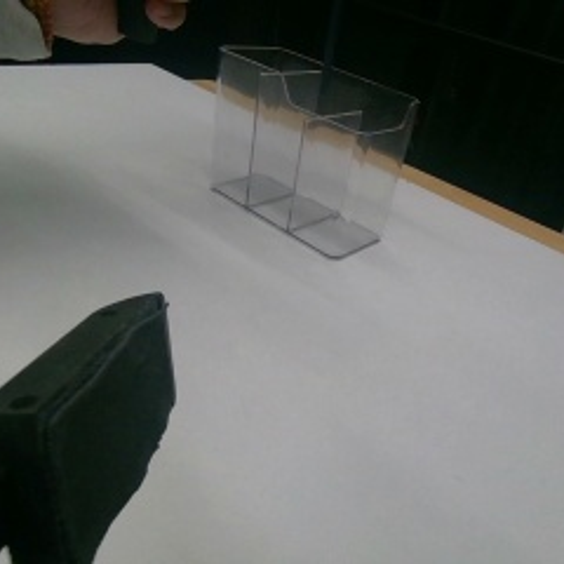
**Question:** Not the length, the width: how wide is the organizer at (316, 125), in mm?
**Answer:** Approximately 133 mm.

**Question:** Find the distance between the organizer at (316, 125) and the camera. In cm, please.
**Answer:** Approximately 30.2 cm.

